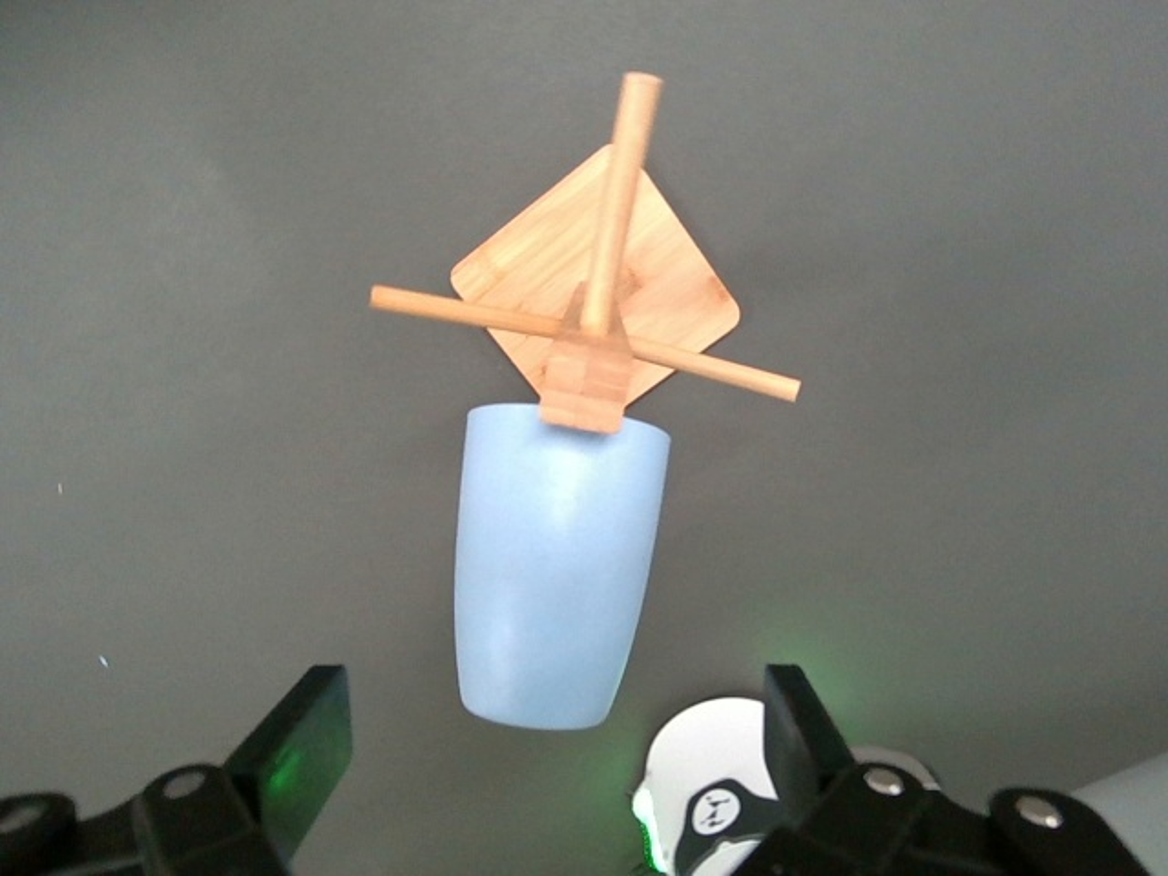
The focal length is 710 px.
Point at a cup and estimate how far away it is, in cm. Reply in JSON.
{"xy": [561, 502], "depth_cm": 22.5}
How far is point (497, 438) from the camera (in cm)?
23.2
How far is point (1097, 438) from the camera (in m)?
0.573
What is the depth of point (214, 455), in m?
0.569
